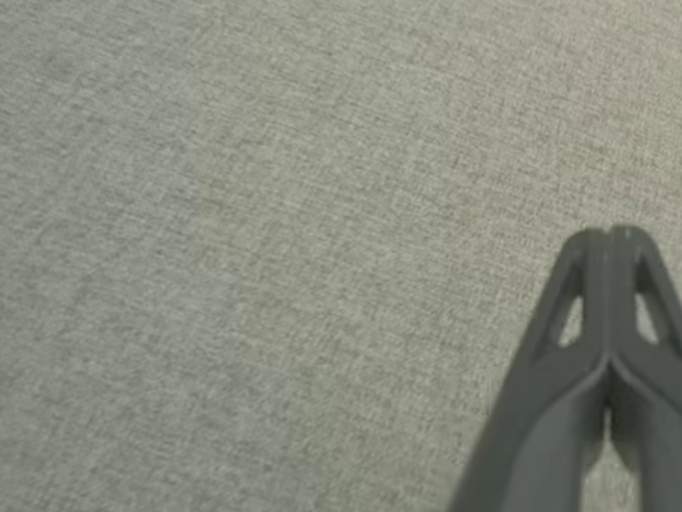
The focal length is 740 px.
Q1. From the camera, how far is the point at (20,129)? Give it in millimetres. Just the number.
A1. 191

Q2. 130 millimetres — is the point at (138,115) closer than that to the camera?
A2. no

Q3. What depth would a depth sensor at the camera report for the point at (625,325)? Give it in millimetres. Just the number.
A3. 77

Q4. Between the point at (138,115) and the point at (180,234), what's the distance? Give it in millimetres. Just the number.
A4. 36

Q5. The point at (595,183) is how far from the camera? Give it in millimetres. Just the number.
A5. 184

